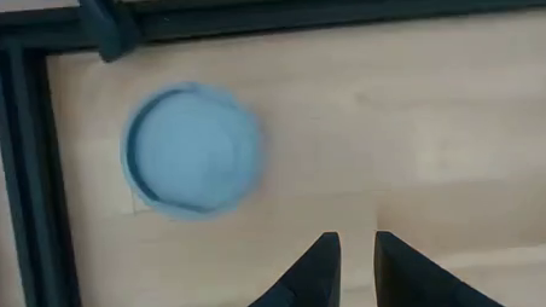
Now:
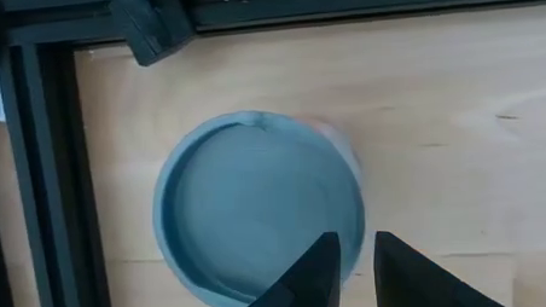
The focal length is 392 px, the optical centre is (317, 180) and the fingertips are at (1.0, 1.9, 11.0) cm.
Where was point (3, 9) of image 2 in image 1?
out of view
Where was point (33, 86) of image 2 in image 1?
[17, 79]
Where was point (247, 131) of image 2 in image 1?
[185, 97]
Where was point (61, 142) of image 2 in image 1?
[36, 123]
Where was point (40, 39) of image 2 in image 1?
[25, 45]
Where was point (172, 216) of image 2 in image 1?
[133, 158]
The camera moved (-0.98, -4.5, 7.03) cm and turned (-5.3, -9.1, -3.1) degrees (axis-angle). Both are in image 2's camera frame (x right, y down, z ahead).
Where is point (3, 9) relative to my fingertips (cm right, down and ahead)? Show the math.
Match in image 1: out of view, so can't triangulate
Estimated depth: about 15.3 cm
Right of the camera: about -12.5 cm
Down from the camera: about -6.8 cm
Offset = (right, down, depth) - fingertips = (-12.5, -6.8, 15.3) - (1.0, 1.9, 11.0) = (-13.5, -8.7, 4.3) cm
Between the fingers? no
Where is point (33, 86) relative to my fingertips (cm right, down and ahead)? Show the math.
Match in image 1: (17, 79)
Lens distortion: small
With the camera's turn undone = (17, 79) rotated by (5.3, 9.1, 3.1) degrees = (105, 38)
Parallax in x = 105 - 33 = 72 px
Pixels from centre = 105 - 317 = -212 px
Depth = (focal length * move right - pixels from centre * move ahead) / parallax = (392 * (-0.98) - (-212) * 7.03) / 72 = (-384.16 - (-1490.36)) / 72 = 1106.2 / 72 = 15.4 cm
Right of the camera = (x - centre x) * depth / focal length = (33 - 317) * 15.4 / 392 = -11.2 cm
Down from the camera = (y - centre y) * depth / focal length = (86 - 180) * 15.4 / 392 = -3.7 cm
Offset = (right, down, depth) - fingertips = (-11.2, -3.7, 15.4) - (1.0, 1.9, 11.0) = (-12.2, -5.6, 4.4) cm
Between the fingers? no
